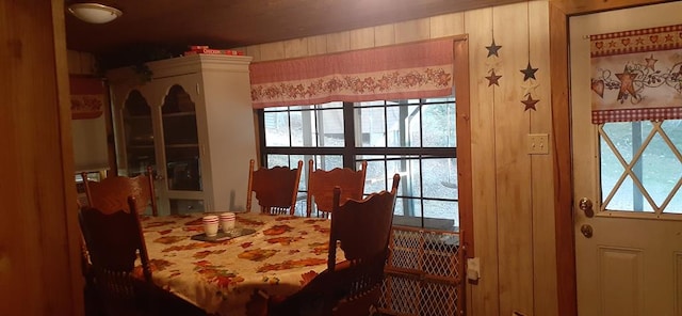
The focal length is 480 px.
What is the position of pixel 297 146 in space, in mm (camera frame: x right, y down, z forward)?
(-319, -83, 3541)

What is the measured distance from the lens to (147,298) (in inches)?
67.4

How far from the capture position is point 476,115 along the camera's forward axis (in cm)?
256

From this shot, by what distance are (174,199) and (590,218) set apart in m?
2.74

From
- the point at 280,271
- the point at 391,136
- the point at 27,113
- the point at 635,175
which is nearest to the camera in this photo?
the point at 27,113

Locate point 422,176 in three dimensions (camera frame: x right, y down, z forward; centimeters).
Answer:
(51, 12, 303)

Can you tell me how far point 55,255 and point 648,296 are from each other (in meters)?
2.34

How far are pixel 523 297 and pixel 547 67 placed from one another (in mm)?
1178

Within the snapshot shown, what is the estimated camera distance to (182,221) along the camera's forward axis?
2570 millimetres

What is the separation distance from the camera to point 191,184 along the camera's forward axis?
3479mm

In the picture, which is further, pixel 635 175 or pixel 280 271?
pixel 635 175

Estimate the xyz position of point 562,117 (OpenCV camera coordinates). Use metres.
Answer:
(1.06, -0.19, 2.29)

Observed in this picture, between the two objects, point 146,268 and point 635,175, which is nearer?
point 146,268

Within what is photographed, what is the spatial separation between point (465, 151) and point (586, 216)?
67 centimetres

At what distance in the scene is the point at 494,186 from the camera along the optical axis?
8.35 ft

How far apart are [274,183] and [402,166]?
2.74 ft

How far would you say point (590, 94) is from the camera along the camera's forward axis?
224 cm

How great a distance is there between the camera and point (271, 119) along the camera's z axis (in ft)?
12.0

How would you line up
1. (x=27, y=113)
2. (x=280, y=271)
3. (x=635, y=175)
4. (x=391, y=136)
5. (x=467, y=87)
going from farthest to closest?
(x=391, y=136)
(x=467, y=87)
(x=635, y=175)
(x=280, y=271)
(x=27, y=113)

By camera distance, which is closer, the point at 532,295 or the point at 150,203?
the point at 532,295

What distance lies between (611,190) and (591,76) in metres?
0.54

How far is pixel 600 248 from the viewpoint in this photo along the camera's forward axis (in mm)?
2270

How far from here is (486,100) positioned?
2.52 meters
